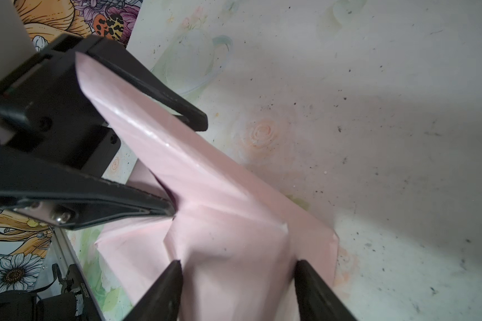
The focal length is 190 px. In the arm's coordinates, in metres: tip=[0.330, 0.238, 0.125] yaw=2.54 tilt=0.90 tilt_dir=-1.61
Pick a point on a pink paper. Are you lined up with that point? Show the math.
Pink paper: pixel (239, 234)
Going straight down, the gripper lands at: (237, 271)
Gap right in the image: about 0.012 m
Gap up in the image: about 0.018 m
Image right, in the arm's axes = (cos(yaw), sin(yaw)) = (cos(2.54), sin(2.54)) = (-0.824, 0.566)
Image up, in the arm's axes = (-sin(yaw), cos(yaw)) = (-0.566, -0.824)
Move = gap right * image right + gap up * image up = 0.012 * (-0.824, 0.566) + 0.018 * (-0.566, -0.824) = (-0.020, -0.008) m
New position = tip + move = (0.330, 0.238) + (-0.020, -0.008) = (0.310, 0.230) m
Distance to move = sqrt((-0.020)^2 + (-0.008)^2) = 0.022 m
Lined up (within 0.02 m)? 0.022 >= 0.02, so no
